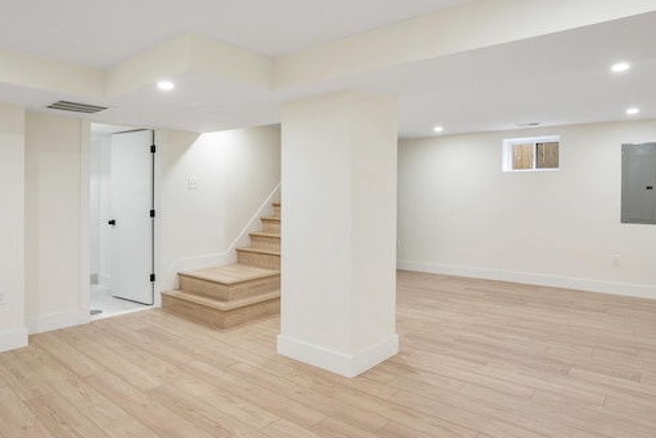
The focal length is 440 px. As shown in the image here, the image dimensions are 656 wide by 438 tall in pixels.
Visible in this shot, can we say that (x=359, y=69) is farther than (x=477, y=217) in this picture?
No

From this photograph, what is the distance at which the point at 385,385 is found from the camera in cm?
301

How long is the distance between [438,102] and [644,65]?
66.7 inches

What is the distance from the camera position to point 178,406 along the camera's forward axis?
264 centimetres

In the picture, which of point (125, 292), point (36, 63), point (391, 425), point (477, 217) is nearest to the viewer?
point (391, 425)

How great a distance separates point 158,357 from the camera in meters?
3.45

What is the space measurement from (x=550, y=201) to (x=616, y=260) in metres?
1.10

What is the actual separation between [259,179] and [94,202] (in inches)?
100

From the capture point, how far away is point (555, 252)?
633 cm

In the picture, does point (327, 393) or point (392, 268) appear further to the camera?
point (392, 268)

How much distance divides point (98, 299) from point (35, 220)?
1.75 metres

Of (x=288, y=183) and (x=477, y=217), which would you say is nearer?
(x=288, y=183)

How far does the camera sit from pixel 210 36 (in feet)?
8.83

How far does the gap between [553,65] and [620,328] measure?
3067 millimetres

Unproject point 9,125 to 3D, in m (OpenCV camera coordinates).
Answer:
(-2.65, -0.78, 3.50)

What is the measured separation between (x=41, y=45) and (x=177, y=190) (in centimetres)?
244

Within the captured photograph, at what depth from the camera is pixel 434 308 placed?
5.14 meters

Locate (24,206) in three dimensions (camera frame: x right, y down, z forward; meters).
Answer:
(-2.73, -0.11, 3.78)

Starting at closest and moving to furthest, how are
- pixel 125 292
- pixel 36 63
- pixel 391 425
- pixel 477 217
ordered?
pixel 391 425 < pixel 36 63 < pixel 125 292 < pixel 477 217

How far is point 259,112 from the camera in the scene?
3.93 meters

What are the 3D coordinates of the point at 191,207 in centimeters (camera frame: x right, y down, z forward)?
(-166, -14, 524)

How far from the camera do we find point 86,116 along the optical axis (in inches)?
159

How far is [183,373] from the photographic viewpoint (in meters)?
3.15
